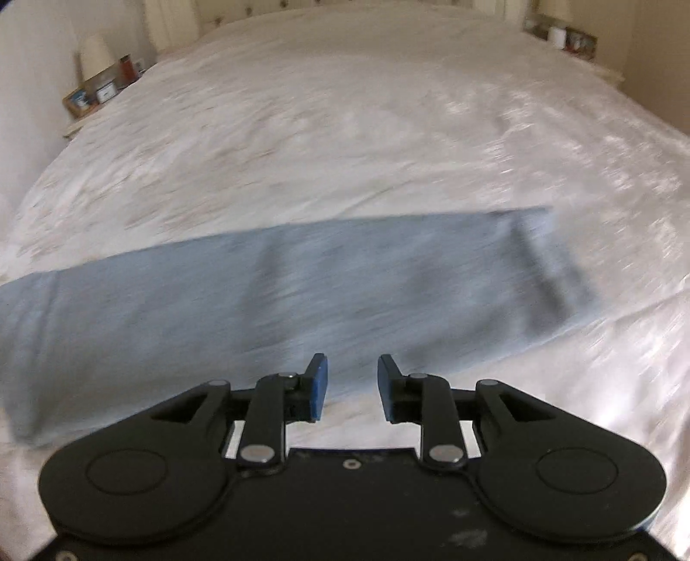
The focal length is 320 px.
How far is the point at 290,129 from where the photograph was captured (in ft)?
1.32

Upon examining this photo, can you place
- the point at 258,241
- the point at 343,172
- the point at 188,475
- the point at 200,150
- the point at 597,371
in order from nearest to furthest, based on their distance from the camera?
the point at 188,475 → the point at 597,371 → the point at 258,241 → the point at 343,172 → the point at 200,150

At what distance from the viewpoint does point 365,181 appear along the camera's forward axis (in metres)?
0.31

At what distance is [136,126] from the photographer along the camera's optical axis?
516mm

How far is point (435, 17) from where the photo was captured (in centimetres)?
83.9

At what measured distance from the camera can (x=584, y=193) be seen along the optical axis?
289mm

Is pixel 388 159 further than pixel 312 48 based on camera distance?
No

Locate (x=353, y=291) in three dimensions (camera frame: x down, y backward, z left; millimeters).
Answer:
(4, -234, -1)

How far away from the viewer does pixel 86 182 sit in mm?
410

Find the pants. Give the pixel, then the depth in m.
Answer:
[301,294], 0.234 m

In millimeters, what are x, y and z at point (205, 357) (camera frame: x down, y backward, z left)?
(51, -207, 105)

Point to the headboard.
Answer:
(284, 4)

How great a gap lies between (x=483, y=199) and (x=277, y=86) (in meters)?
0.48

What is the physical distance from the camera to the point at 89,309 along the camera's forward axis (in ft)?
0.79

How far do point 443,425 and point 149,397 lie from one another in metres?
0.22

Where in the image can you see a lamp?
(95,60)

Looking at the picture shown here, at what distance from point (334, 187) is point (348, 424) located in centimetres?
22.5

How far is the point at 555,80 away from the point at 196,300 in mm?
847

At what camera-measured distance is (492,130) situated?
1.245 feet

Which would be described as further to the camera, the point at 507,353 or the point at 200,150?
the point at 200,150
